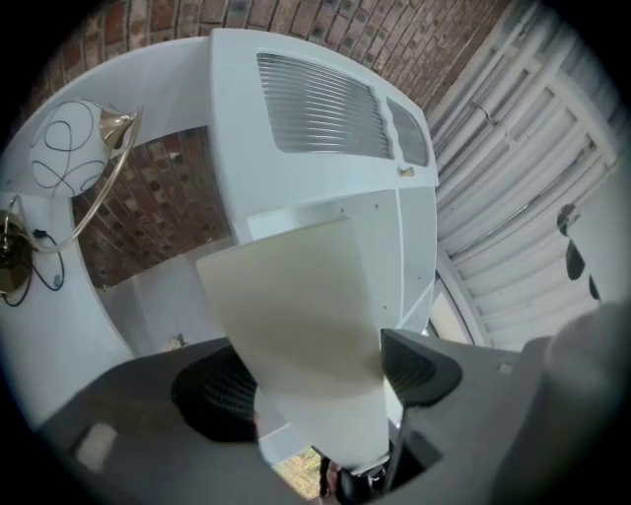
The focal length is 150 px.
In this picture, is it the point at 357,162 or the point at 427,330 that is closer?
the point at 357,162

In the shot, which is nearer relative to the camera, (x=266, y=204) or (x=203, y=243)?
(x=266, y=204)

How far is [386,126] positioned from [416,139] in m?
0.188

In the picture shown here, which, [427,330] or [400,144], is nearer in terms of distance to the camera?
[400,144]

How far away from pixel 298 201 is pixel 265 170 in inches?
1.77

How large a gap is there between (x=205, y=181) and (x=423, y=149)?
0.747 metres

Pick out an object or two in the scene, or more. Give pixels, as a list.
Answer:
- panel (295, 317)
- white louvred cabinet (324, 108)

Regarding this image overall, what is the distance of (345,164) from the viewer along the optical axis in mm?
176

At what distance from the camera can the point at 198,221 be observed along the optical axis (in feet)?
1.853

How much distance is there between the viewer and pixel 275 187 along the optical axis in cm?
13.4

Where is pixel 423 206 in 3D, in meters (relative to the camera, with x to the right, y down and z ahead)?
(0.398, -0.178, 0.479)

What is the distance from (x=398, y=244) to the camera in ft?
1.057

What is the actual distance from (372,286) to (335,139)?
0.401m

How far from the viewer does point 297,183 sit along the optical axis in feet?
0.477

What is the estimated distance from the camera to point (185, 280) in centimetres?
61.8

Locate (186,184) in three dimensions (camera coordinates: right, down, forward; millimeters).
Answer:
(-473, -250, 407)

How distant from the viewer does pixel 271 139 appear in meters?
0.123

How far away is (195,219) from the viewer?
0.546m
